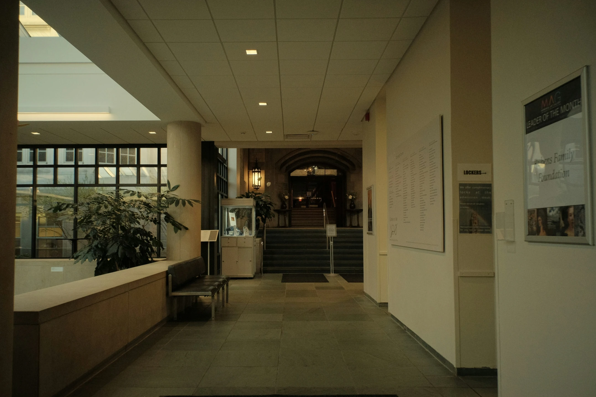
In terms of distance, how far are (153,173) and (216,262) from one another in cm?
274

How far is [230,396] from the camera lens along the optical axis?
3300 millimetres

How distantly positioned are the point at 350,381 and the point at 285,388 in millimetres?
590

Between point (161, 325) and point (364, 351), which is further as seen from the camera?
point (161, 325)

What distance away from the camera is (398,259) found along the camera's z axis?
5.72 meters

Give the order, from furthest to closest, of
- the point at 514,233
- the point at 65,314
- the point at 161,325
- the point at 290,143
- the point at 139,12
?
the point at 290,143, the point at 161,325, the point at 139,12, the point at 65,314, the point at 514,233

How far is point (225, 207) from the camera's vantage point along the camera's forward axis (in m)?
11.3

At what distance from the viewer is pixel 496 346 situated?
318 cm

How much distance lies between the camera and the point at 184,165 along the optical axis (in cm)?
812

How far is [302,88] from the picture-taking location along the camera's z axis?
6.54 metres

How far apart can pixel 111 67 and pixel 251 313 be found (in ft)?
13.4

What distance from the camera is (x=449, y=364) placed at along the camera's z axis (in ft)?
12.9

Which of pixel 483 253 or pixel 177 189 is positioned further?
pixel 177 189

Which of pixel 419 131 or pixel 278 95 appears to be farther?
pixel 278 95

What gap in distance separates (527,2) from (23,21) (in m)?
10.1

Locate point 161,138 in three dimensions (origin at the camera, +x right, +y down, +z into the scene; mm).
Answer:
(-3219, -1411, 9837)

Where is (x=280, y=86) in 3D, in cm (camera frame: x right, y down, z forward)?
(-27, -172, 645)

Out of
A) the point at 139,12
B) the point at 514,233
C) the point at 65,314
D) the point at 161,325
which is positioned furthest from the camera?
the point at 161,325

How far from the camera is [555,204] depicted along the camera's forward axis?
2329mm

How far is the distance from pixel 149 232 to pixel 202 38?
4.51 meters

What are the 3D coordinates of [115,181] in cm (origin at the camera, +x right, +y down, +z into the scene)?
(-458, -42, 1045)

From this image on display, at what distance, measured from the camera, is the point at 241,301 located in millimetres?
7712

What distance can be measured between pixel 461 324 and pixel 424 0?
3.10 m
